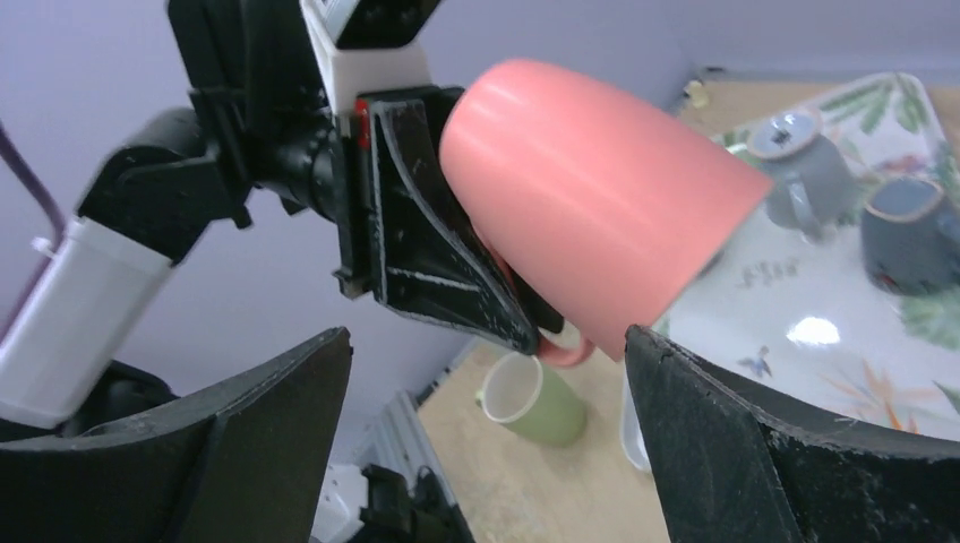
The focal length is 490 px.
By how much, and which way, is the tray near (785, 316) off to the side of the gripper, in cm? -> 28.7 centimeters to the right
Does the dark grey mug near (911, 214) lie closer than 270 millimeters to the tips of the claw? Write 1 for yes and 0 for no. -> 0
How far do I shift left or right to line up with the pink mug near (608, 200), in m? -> 0.044 meters to the right
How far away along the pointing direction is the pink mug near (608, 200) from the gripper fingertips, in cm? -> 5.4 centimeters
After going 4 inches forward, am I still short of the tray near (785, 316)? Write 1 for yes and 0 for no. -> 1
